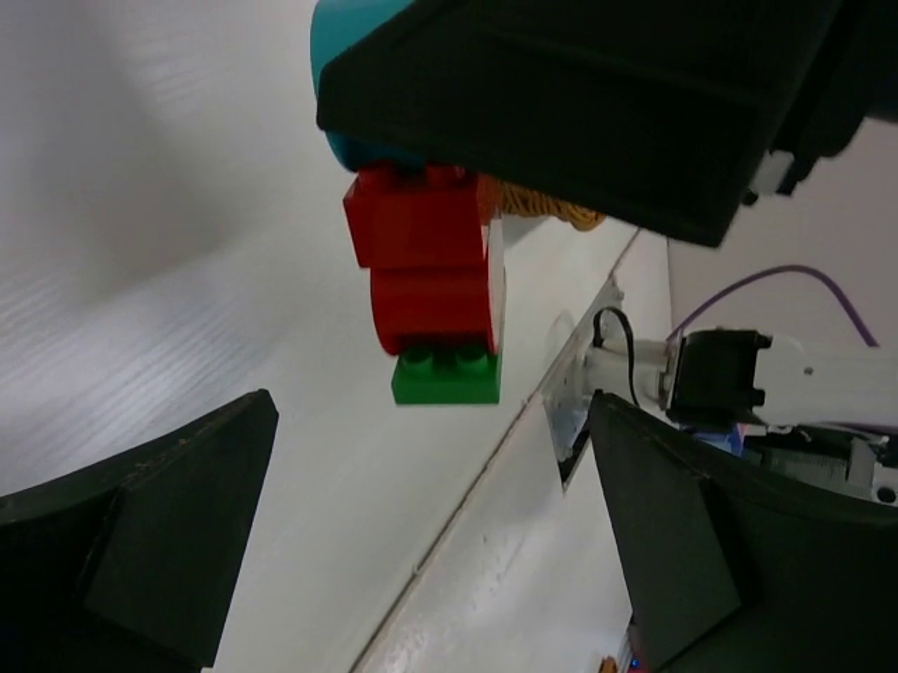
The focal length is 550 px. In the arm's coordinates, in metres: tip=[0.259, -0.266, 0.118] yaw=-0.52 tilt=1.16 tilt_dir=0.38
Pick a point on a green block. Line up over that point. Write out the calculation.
Green block: pixel (463, 375)
Where the gripper would land: (404, 402)
Gap right in the picture ≈ 0.009 m
Gap up in the picture ≈ 0.008 m
Picture right, in the arm's axes = (cos(yaw), sin(yaw)) = (cos(-0.52), sin(-0.52)) = (0.868, -0.497)
Picture up, in the arm's axes = (-sin(yaw), cos(yaw)) = (0.497, 0.868)
Move = gap right * picture right + gap up * picture up = 0.009 * (0.868, -0.497) + 0.008 * (0.497, 0.868) = (0.012, 0.002) m
Target = tip + move = (0.259, -0.266) + (0.012, 0.002) = (0.271, -0.264) m
Length of the move = sqrt(0.012^2 + 0.002^2) = 0.012 m
Lined up already (within 0.02 m)? 0.012 < 0.02, so yes
